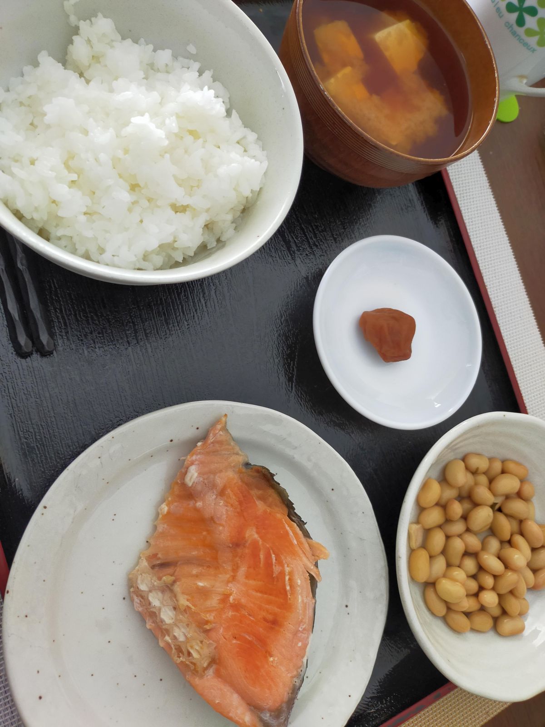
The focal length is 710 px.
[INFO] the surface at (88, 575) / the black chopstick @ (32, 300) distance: 13.2 cm
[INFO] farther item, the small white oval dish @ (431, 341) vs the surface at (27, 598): the small white oval dish @ (431, 341)
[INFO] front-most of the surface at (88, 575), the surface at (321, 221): the surface at (88, 575)
